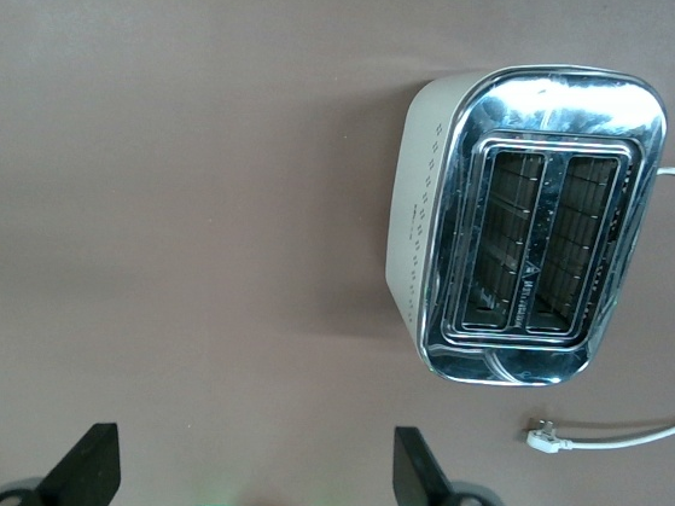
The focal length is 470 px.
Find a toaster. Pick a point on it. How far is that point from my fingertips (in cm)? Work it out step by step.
Where the fingertips would meet: at (261, 436), depth ≈ 16.4 cm
Toaster: at (525, 170), depth ≈ 34.3 cm
Ahead = object depth - fingertip depth = 34.3 - 16.4 = 17.9 cm
Right of the fingertips ≈ 18.4 cm
Down from the fingertips ≈ -13.0 cm
Total distance = sqrt(ahead^2 + right^2 + down^2) = sqrt(17.9^2 + 18.4^2 + (-13.0)^2) = 28.8 cm
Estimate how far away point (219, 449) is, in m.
0.638
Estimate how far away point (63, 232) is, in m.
0.535
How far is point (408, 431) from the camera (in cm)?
13.8
